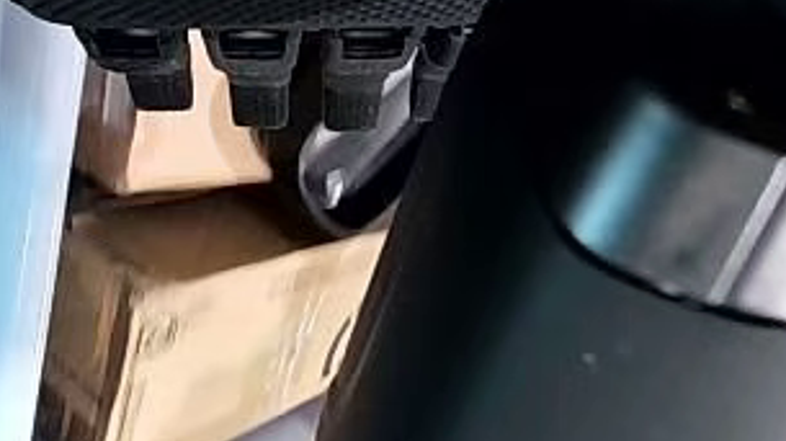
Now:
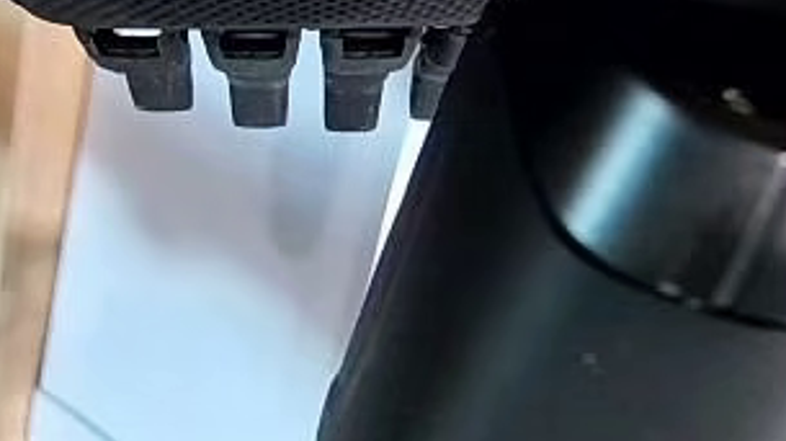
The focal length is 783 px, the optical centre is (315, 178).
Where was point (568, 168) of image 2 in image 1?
on the gripper
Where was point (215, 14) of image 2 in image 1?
on the gripper
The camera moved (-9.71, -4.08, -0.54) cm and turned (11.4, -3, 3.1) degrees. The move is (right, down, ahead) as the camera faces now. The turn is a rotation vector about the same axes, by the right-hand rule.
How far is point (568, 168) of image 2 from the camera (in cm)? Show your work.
Same point in image 1: it moves with the camera, so can't triangulate
Depth by eye ~ 5.1 cm
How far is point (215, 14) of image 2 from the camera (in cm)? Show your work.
Same point in image 1: it moves with the camera, so can't triangulate
Depth by eye ~ 10.2 cm
